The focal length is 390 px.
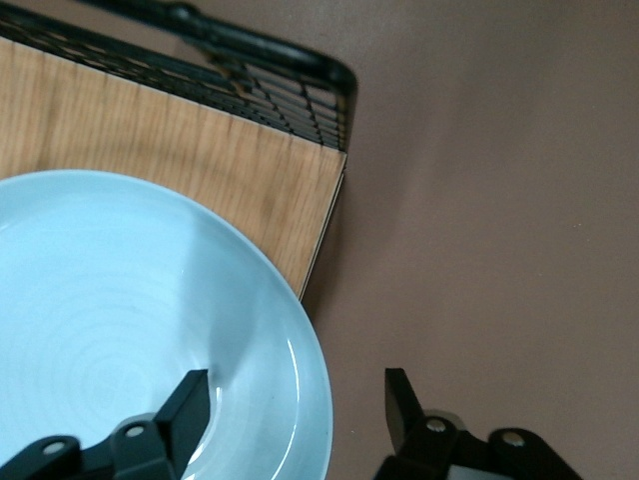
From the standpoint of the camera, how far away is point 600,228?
0.996 ft

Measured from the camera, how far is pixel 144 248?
15.1 centimetres

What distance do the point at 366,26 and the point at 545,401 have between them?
33.9cm

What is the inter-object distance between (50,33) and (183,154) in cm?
5.2

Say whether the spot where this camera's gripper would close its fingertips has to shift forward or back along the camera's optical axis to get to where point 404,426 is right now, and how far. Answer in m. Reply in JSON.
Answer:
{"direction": "back", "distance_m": 0.046}

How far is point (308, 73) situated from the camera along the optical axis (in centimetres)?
6.2

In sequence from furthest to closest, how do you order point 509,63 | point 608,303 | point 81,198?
point 608,303, point 509,63, point 81,198

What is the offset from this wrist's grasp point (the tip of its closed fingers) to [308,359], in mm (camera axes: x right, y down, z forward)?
(6, -15, -18)

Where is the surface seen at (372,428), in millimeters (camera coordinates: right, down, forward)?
(45, 164, 337)

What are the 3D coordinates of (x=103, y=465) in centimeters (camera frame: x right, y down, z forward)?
(-5.8, 6.0, 10.2)

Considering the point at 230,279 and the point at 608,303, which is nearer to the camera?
the point at 230,279

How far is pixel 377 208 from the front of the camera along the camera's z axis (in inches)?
12.16

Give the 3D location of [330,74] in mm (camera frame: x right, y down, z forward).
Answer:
(1, -27, 62)

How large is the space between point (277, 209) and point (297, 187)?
1.2 centimetres

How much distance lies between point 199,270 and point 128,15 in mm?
103

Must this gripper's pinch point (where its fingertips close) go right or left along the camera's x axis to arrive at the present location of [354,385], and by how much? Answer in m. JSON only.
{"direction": "right", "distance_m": 0.039}

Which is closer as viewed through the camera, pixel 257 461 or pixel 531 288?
pixel 257 461

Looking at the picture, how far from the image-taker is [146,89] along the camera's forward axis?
0.146 m

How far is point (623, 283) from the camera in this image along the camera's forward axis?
30.9 centimetres

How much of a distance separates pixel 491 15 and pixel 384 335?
10.26 inches

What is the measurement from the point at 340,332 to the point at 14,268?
230 millimetres

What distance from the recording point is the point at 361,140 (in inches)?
11.89

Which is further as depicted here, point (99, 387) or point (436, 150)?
point (436, 150)

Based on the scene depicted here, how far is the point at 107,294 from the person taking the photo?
0.513ft

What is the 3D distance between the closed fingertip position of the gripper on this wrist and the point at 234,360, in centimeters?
2.8

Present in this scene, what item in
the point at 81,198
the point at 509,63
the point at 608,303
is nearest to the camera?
the point at 81,198

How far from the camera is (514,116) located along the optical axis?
294 mm
